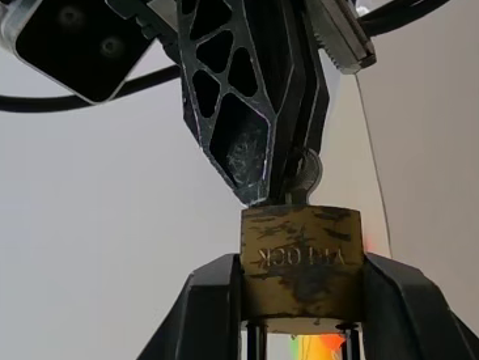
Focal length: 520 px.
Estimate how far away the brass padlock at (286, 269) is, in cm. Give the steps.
Actual size: about 2.1 cm
Edges: (244, 269), (361, 269)
Size in the image = 361 - 244 = 117 px
Distance from the camera = focal length * actual size / size in the image = 520 * 2.1 / 117 = 9.3 cm
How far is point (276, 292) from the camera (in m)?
0.088
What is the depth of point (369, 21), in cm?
16.8
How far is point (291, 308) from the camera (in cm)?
8.7
